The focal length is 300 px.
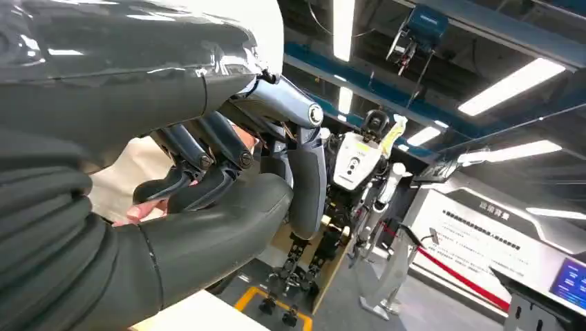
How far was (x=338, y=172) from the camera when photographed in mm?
2016

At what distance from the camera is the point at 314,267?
2258mm

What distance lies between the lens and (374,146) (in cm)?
203.7

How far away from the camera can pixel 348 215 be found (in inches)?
83.37

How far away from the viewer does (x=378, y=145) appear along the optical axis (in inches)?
80.36
